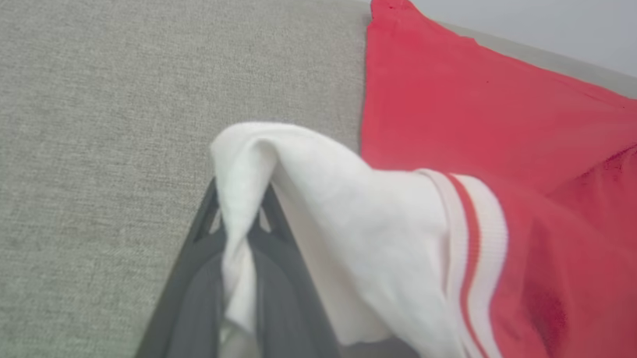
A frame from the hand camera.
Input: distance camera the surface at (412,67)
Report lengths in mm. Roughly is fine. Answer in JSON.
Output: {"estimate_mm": 292}
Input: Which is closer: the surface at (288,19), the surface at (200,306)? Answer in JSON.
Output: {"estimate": "surface at (200,306)"}
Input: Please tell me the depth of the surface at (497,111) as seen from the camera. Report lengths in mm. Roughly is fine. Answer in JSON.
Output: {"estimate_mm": 290}
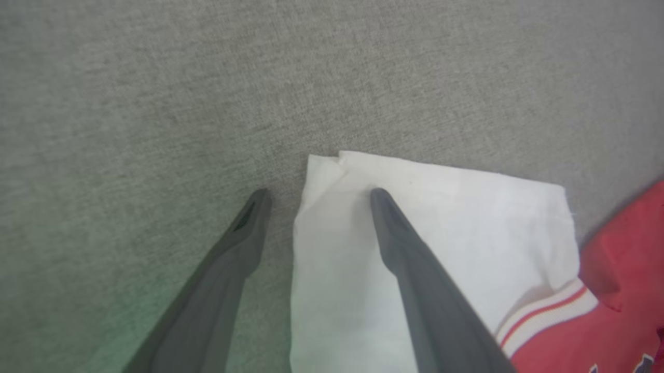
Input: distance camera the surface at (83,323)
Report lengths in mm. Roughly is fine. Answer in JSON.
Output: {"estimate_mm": 81}
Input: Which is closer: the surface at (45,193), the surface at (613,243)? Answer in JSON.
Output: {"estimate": "surface at (45,193)"}
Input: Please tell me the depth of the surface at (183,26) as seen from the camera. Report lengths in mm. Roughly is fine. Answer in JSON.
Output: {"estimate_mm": 91}
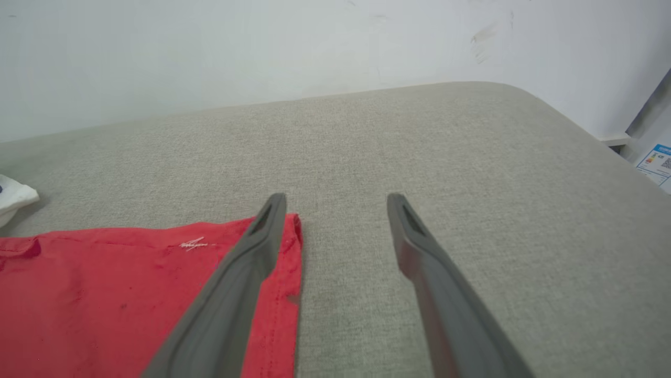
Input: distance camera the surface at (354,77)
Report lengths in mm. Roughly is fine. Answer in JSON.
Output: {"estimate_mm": 526}
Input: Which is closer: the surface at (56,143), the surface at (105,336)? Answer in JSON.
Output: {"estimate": "surface at (105,336)"}
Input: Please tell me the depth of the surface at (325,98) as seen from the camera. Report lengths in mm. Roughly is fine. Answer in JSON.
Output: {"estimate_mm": 359}
